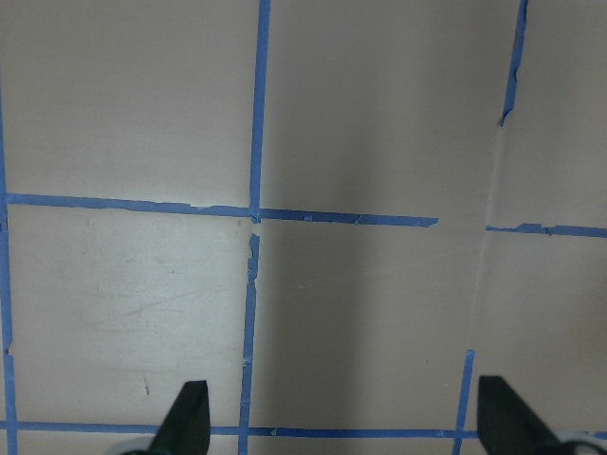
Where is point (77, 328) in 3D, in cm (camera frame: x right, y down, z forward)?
(-23.2, 10.1, 44.6)

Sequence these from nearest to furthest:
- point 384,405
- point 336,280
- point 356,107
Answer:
point 356,107, point 336,280, point 384,405

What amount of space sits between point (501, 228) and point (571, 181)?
0.284 feet

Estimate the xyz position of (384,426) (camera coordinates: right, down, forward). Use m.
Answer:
(0.087, 0.220, 0.491)

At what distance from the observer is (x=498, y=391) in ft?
0.43

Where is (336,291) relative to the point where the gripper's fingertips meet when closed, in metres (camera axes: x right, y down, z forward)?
(0.019, 0.007, 0.298)

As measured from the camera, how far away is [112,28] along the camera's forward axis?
0.40 m

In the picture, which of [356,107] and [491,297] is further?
[491,297]

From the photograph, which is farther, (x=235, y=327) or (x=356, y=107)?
(x=235, y=327)

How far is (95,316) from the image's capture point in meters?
0.45

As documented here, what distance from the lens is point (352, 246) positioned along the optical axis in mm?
451

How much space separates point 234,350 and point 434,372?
0.22 metres

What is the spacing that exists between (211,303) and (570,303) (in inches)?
15.25

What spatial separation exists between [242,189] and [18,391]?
1.031 feet

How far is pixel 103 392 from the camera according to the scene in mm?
460

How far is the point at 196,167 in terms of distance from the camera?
425 mm

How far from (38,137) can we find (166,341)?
23.2 centimetres

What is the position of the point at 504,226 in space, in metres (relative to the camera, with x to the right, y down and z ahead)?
(0.206, -0.003, 0.458)

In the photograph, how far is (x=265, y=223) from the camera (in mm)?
440

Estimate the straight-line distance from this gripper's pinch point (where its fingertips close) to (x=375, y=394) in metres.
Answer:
0.35

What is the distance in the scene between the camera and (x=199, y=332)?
456 millimetres

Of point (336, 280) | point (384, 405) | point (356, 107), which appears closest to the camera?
point (356, 107)

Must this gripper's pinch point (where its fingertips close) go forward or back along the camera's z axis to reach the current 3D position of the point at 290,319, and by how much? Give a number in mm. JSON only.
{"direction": "forward", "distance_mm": 300}

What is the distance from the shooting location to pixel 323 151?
1.413ft

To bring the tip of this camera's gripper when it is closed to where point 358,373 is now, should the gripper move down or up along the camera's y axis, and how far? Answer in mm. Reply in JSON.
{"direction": "down", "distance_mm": 98}

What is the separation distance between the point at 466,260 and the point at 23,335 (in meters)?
0.46

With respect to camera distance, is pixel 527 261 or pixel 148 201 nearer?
pixel 148 201
